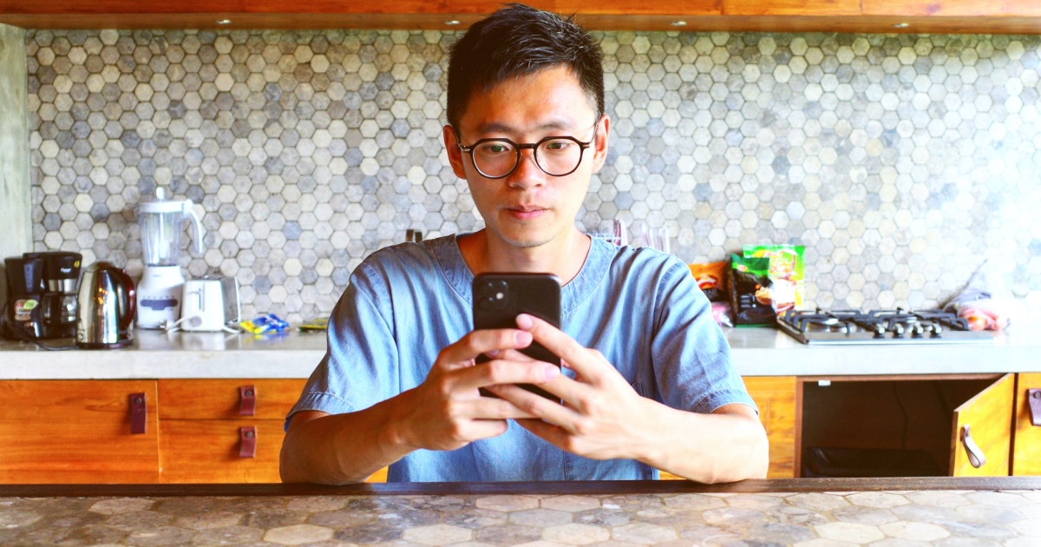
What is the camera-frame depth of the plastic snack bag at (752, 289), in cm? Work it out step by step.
Edge pixels: (746, 256), (753, 325)
Actual size across the view ≈ 20.6 cm
Size in the image = √((753 - 746)² + (325 - 256)²) = 69 px
Focal length ≈ 830 px
Distance from the camera = focal length · actual size / size in the image = 830 · 20.6 / 69 = 247.8 cm
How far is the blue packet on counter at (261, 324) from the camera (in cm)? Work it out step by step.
Edge pixels: (239, 327), (288, 322)
Actual size across the view ≈ 14.0 cm
Size in the image = √((288 - 239)² + (327 - 322)²) = 49 px
Distance from the camera = focal length · actual size / size in the image = 830 · 14.0 / 49 = 237.1 cm
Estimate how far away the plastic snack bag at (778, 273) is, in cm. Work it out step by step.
Edge pixels: (778, 244), (778, 314)
Actual size across the view ≈ 21.6 cm
Size in the image = 314 - 244 = 70 px
Distance from the camera = focal length · actual size / size in the image = 830 · 21.6 / 70 = 256.1 cm
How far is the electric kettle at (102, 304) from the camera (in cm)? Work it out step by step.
Edge pixels: (106, 261), (106, 348)
Actual size across the view ≈ 22.1 cm
Size in the image = 348 - 261 = 87 px
Distance from the camera = focal length · actual size / size in the image = 830 · 22.1 / 87 = 210.8 cm
